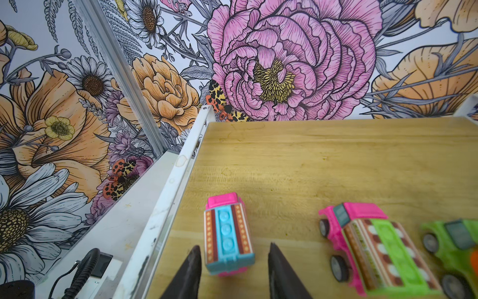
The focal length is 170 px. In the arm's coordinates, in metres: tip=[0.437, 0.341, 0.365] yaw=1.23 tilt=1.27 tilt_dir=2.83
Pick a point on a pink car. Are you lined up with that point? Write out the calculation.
Pink car: pixel (341, 214)
Going straight down, the gripper lands at: (232, 254)
Error right in the picture ≈ 0.066 m
Error up in the picture ≈ 0.017 m
Picture right, in the arm's axes = (cos(yaw), sin(yaw)) = (cos(1.23), sin(1.23)) = (0.334, 0.942)
Picture up, in the arm's axes = (-sin(yaw), cos(yaw)) = (-0.942, 0.334)
Move = error right × picture right + error up × picture up = 0.066 × (0.334, 0.942) + 0.017 × (-0.942, 0.334) = (0.006, 0.068) m
Goal = tip + move = (0.437, 0.341) + (0.006, 0.068) = (0.443, 0.409) m
Distance to move = √(0.006² + 0.068²) = 0.068 m
Lined up (within 0.02 m)? 0.068 ≥ 0.02, so no
